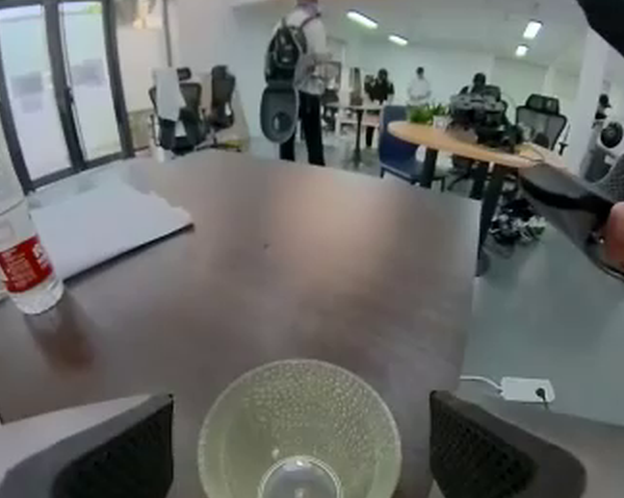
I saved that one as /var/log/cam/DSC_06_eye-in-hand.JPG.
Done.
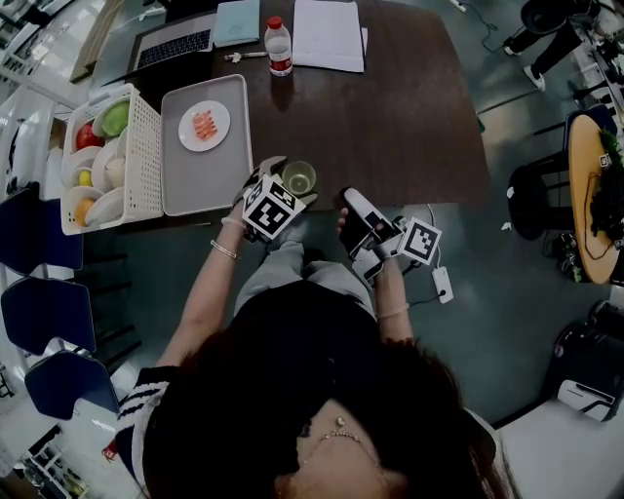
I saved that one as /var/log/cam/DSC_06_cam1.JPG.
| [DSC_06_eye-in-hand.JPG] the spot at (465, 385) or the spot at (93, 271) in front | The spot at (93, 271) |
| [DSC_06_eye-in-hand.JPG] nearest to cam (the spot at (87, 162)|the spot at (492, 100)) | The spot at (492, 100) |
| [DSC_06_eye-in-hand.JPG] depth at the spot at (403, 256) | 38 centimeters |
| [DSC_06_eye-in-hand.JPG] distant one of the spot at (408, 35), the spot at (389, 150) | The spot at (408, 35) |
